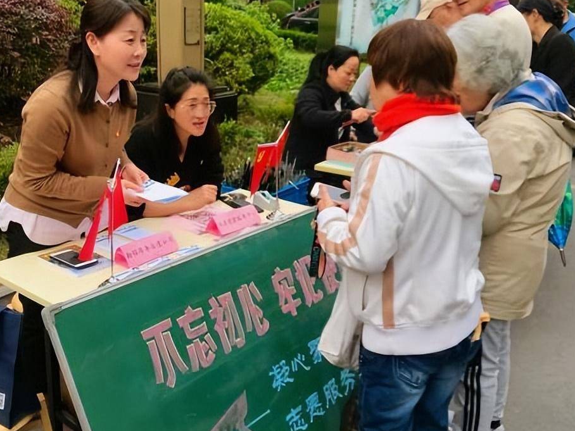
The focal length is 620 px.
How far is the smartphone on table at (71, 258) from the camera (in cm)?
214.8
